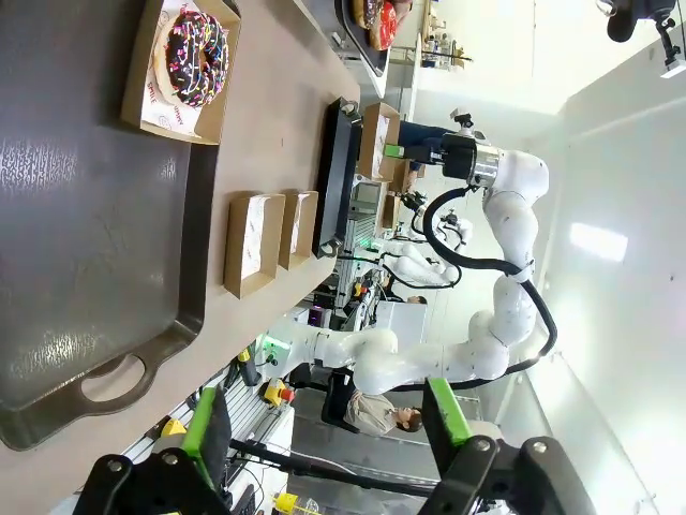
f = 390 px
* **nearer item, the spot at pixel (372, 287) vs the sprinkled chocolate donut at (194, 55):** the sprinkled chocolate donut at (194, 55)
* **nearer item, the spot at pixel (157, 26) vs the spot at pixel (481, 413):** the spot at pixel (157, 26)
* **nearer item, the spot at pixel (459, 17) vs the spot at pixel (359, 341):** the spot at pixel (359, 341)
